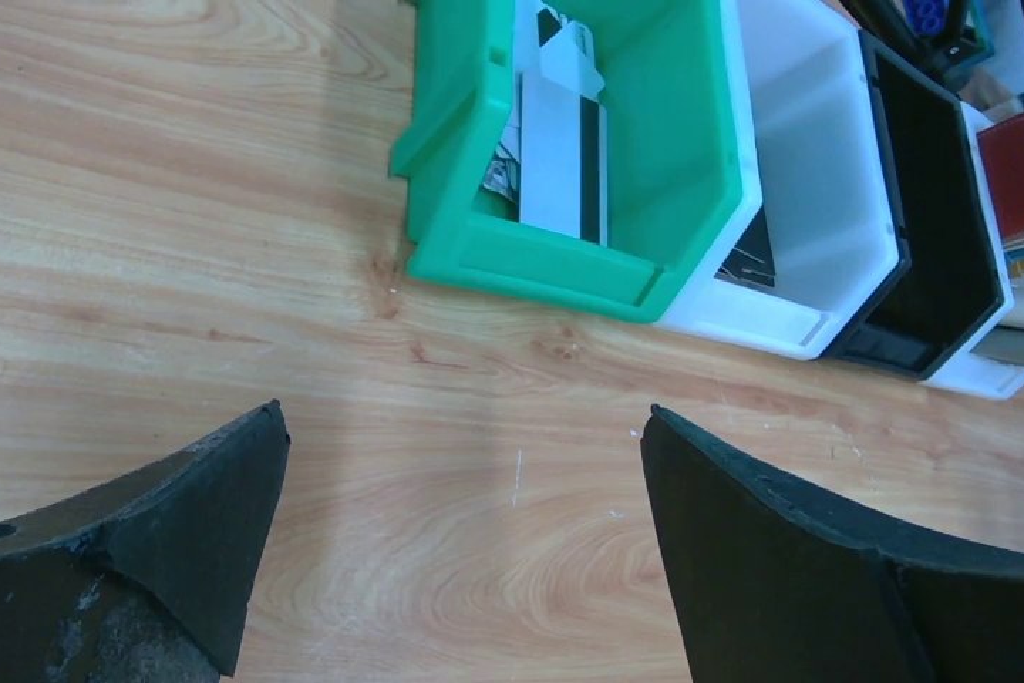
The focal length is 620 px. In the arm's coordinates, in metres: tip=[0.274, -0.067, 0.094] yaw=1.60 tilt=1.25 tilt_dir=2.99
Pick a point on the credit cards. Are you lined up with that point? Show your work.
Credit cards: at (556, 143)
Spot straight below the gripper: (349, 459)
Error right in the image: about 0.079 m
Error up in the image: about 0.147 m
Image right, in the arm's axes = (cos(yaw), sin(yaw)) = (cos(1.60), sin(1.60)) = (-0.029, 1.000)
Image up, in the arm's axes = (-sin(yaw), cos(yaw)) = (-1.000, -0.029)
Move = error right * image right + error up * image up = 0.079 * (-0.029, 1.000) + 0.147 * (-1.000, -0.029) = (-0.149, 0.075) m
Target = tip + move = (0.274, -0.067) + (-0.149, 0.075) = (0.125, 0.008) m
Distance to move = sqrt((-0.149)^2 + 0.075^2) = 0.167 m
Lined up (within 0.02 m)? 0.167 >= 0.02, so no
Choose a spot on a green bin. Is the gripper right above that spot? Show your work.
Green bin: at (541, 269)
Spot straight below the gripper: (349, 459)
Error right in the image: about 0.058 m
Error up in the image: about 0.072 m
Image right, in the arm's axes = (cos(yaw), sin(yaw)) = (cos(1.60), sin(1.60)) = (-0.029, 1.000)
Image up, in the arm's axes = (-sin(yaw), cos(yaw)) = (-1.000, -0.029)
Move = error right * image right + error up * image up = 0.058 * (-0.029, 1.000) + 0.072 * (-1.000, -0.029) = (-0.074, 0.056) m
Target = tip + move = (0.274, -0.067) + (-0.074, 0.056) = (0.200, -0.011) m
Distance to move = sqrt((-0.074)^2 + 0.056^2) = 0.093 m
Lined up (within 0.02 m)? 0.093 >= 0.02, so no
